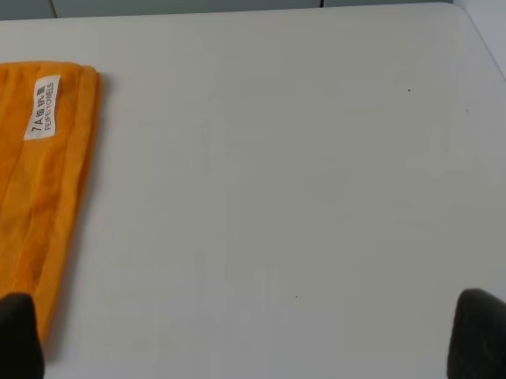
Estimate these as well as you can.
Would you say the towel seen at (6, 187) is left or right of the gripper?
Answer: The towel seen at (6, 187)? left.
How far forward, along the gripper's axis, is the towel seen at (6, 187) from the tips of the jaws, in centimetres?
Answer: 31.7 centimetres forward.
